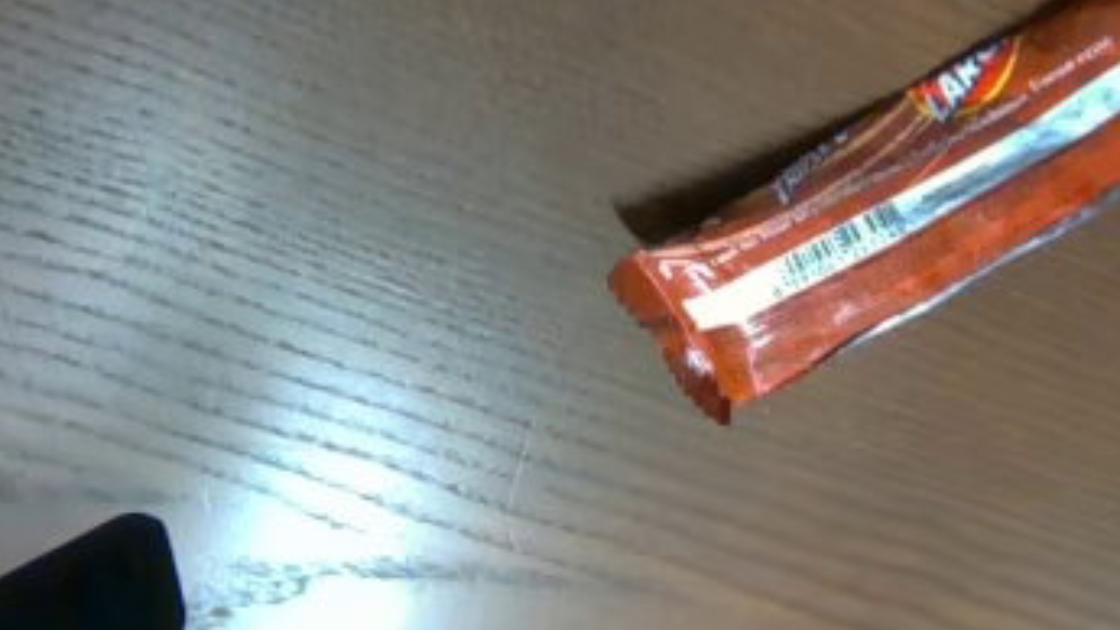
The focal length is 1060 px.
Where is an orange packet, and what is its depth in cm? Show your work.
Pixel: (1008, 141)
Edge pixels: (927, 80), (1025, 248)
Size in the image = √((1025 - 927)² + (248 - 80)²) = 194 px
Physical size ≈ 4.6 cm
Distance from the camera = focal length × physical size / size in the image = 1060 × 4.6 / 194 = 25.1 cm
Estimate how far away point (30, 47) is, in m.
0.213
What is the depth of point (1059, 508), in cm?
31.1
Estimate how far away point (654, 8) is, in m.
0.238
